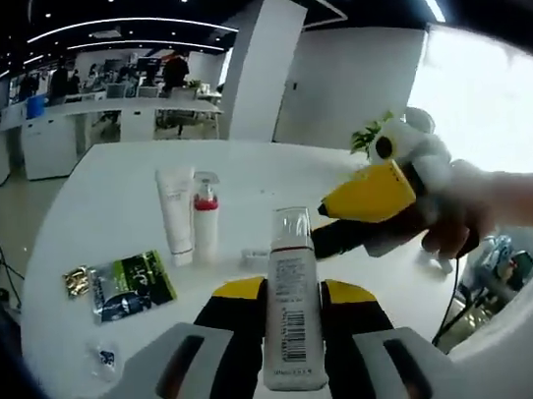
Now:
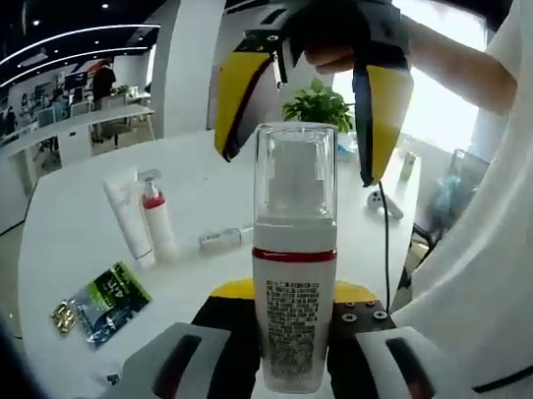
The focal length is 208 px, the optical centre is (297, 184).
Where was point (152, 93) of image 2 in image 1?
[224, 94]
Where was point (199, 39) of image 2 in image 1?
[276, 51]
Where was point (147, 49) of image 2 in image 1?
[223, 51]
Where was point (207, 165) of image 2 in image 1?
[267, 178]
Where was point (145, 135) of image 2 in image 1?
[210, 132]
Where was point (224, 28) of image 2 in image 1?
[301, 45]
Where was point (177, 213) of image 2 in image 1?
[227, 221]
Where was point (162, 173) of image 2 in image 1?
[220, 178]
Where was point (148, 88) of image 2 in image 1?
[220, 89]
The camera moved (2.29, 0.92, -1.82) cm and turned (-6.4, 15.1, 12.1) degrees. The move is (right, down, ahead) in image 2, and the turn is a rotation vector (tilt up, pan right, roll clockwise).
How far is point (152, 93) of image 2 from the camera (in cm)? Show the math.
Same point in image 1: (224, 94)
Lens distortion: too large to triangulate
Estimated depth ≈ 218.0 cm
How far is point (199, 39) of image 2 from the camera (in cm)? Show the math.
Same point in image 1: (276, 51)
Lens distortion: too large to triangulate
Estimated depth ≈ 201.1 cm
